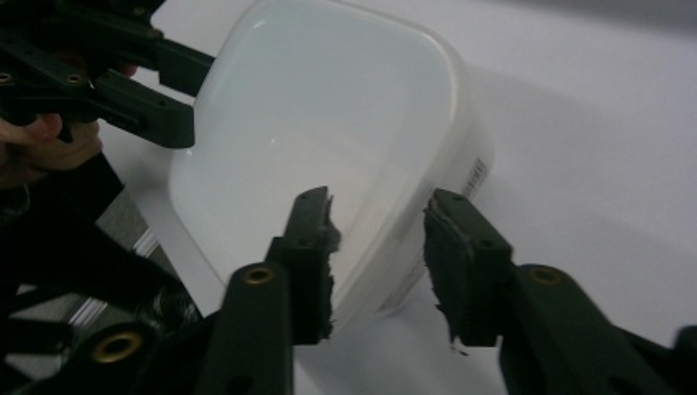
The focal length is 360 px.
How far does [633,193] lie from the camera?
0.467 ft

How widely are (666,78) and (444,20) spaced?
11.9 centimetres

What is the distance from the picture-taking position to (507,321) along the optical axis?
7.1cm

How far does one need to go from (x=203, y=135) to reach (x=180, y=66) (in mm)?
39

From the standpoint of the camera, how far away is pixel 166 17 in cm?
39.5

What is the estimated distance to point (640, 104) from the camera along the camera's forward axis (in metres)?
0.155

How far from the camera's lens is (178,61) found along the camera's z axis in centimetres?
18.2

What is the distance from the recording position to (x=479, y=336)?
0.078 metres

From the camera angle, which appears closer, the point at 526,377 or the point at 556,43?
the point at 526,377

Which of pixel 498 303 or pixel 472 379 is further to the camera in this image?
pixel 472 379

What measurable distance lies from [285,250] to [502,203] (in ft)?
0.405

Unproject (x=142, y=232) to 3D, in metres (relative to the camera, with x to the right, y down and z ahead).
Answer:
(-0.759, 0.127, 1.316)

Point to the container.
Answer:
(329,134)

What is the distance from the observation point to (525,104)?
0.178 m

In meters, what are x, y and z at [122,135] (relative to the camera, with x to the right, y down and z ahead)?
(-0.212, -0.059, 0.334)

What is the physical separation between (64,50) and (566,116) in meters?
0.254

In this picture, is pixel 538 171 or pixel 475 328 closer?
pixel 475 328

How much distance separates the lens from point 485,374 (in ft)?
0.456
